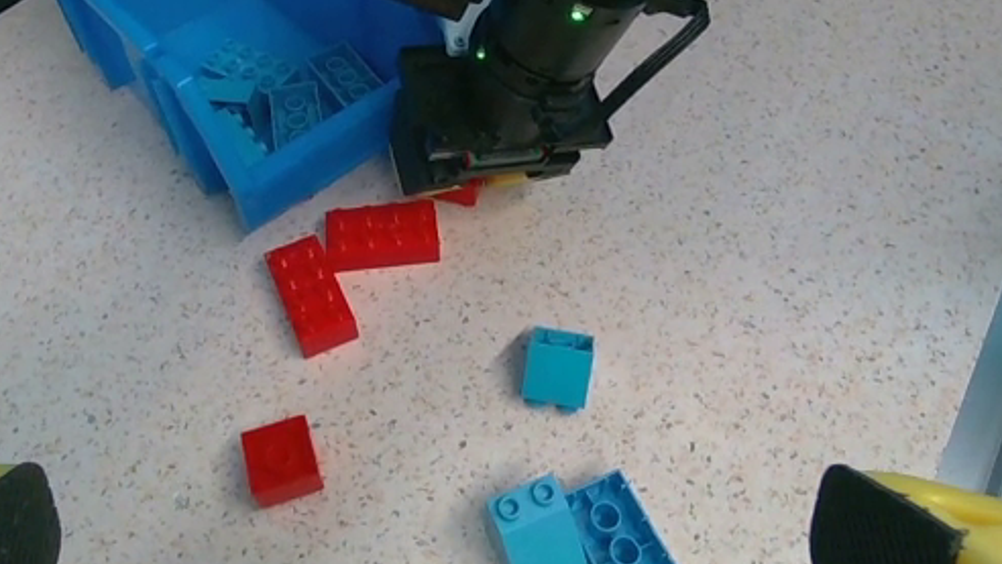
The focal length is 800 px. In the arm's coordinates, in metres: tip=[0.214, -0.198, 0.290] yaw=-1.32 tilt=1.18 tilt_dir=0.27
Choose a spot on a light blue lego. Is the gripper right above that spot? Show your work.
Light blue lego: pixel (532, 526)
Where the gripper would land: below the picture
Error right in the picture ≈ 0.030 m
Error up in the picture ≈ 0.081 m
Picture right, in the arm's axes = (cos(yaw), sin(yaw)) = (cos(-1.32), sin(-1.32)) = (0.248, -0.969)
Picture up, in the arm's axes = (-sin(yaw), cos(yaw)) = (0.969, 0.248)
Move = error right * picture right + error up * picture up = 0.030 * (0.248, -0.969) + 0.081 * (0.969, 0.248) = (0.086, -0.009) m
Goal = tip + move = (0.214, -0.198) + (0.086, -0.009) = (0.300, -0.207) m
Distance to move = sqrt(0.086^2 + (-0.009)^2) = 0.086 m
Lined up (within 0.02 m)? 0.086 >= 0.02, so no
